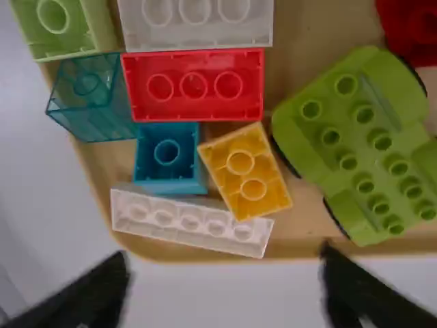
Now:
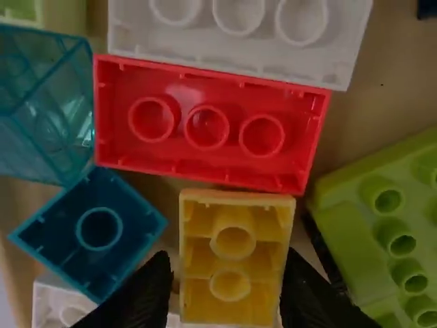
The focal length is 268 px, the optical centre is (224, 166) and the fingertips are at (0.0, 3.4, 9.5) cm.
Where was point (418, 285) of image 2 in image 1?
[351, 164]
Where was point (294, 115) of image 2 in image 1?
[247, 68]
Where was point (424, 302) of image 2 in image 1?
[360, 175]
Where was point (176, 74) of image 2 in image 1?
[168, 57]
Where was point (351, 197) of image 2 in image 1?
[289, 113]
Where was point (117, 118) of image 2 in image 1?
[140, 91]
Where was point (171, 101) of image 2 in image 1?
[169, 74]
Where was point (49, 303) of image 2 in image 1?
[119, 205]
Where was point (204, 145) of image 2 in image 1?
[195, 97]
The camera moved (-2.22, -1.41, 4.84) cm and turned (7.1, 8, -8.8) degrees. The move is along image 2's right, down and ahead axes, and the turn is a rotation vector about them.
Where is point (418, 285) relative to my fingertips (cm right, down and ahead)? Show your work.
Match in image 1: (351, 164)
Lens distortion: small
Without the rotation = (351, 164) rotated by (-7.1, -8, 8.8) degrees = (305, 212)
Parallax in x = 305 - 418 = -113 px
Pixels from centre = 305 - 224 = 81 px
Depth = (focal length × move right - pixels from centre × move ahead) / parallax = (268 × (-2.22) - 81 × 4.84) / (-113) = (-594.96 - 392.04) / (-113) = -987 / (-113) = 8.7 cm
Right of the camera = (x - centre x) × depth / focal length = (418 - 224) × 8.7 / 268 = 6.3 cm
Down from the camera = (y - centre y) × depth / focal length = (285 - 166) × 8.7 / 268 = 3.9 cm
Offset = (right, down, depth) - fingertips = (6.3, 3.9, 8.7) - (0.0, 3.4, 9.5) = (6.3, 0.5, -0.8) cm
Between the fingers? no
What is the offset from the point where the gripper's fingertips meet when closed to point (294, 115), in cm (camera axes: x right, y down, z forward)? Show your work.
Match in image 1: (247, 68)
Lens distortion: small
Without the rotation = (247, 68) rotated by (-7.1, -8, 8.8) degrees = (221, 106)
Parallax in x = 221 - 294 = -73 px
Pixels from centre = 221 - 224 = -3 px
Depth = (focal length × move right - pixels from centre × move ahead) / parallax = (268 × (-2.22) - (-3) × 4.84) / (-73) = (-594.96 - (-14.52)) / (-73) = -580.44 / (-73) = 8.0 cm
Right of the camera = (x - centre x) × depth / focal length = (294 - 224) × 8.0 / 268 = 2.1 cm
Down from the camera = (y - centre y) × depth / focal length = (115 - 166) × 8.0 / 268 = -1.5 cm
Offset = (right, down, depth) - fingertips = (2.1, -1.5, 8.0) - (0.0, 3.4, 9.5) = (2.1, -4.9, -1.5) cm
Between the fingers? no
